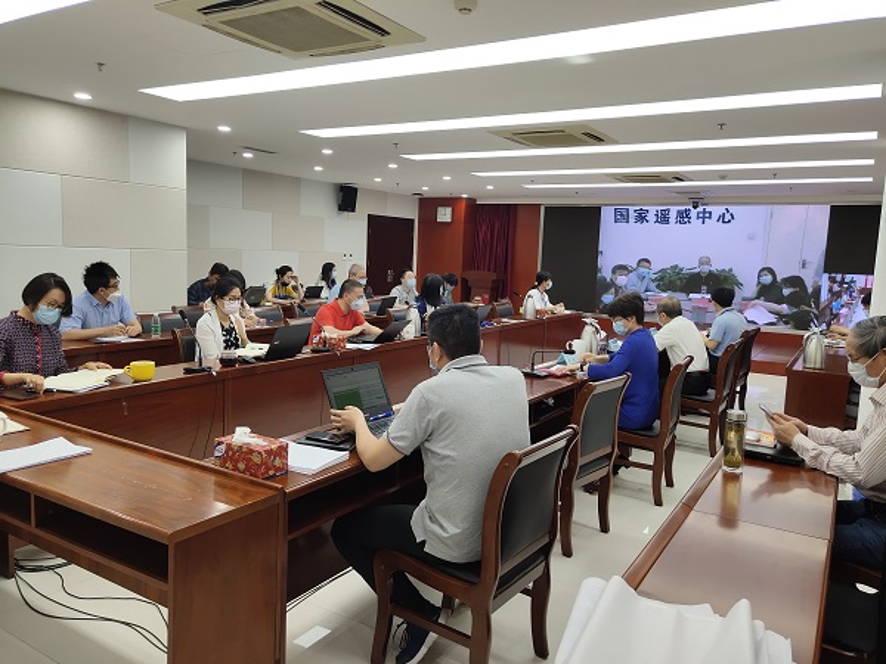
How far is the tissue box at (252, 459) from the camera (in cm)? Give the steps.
Edge pixels: (215, 448), (288, 464)
Actual span ≈ 23.1 cm
Span in pixels = √((288 − 215)² + (464 − 448)²) = 75 px
Focal length ≈ 770 px
Depth = focal length × actual span ÷ span in pixels = 770 × 23.1 ÷ 75 = 237.2 cm
